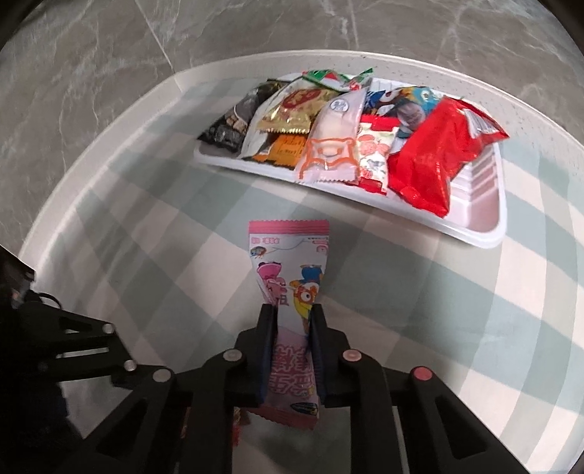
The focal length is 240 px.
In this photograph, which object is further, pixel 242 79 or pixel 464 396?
pixel 242 79

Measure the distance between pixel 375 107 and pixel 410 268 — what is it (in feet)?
0.513

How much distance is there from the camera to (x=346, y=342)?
0.087m

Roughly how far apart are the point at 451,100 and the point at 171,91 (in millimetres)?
588

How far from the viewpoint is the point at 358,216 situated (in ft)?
0.541

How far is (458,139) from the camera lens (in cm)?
13.1

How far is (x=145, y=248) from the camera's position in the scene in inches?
7.97

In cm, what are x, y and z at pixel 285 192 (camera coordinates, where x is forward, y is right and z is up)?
(19.3, -0.6, 3.7)

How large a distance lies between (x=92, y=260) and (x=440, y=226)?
359 mm

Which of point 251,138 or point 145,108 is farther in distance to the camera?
point 145,108

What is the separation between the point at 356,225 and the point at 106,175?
45.2 centimetres

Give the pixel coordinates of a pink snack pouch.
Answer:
(289,262)

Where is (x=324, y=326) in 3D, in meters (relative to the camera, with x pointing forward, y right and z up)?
(0.097, 0.014, -0.039)

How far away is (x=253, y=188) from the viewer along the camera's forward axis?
20.4cm

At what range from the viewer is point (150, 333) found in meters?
0.154

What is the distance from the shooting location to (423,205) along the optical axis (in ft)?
0.477

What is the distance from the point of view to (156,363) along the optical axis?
0.139m

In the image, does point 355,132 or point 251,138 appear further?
point 251,138
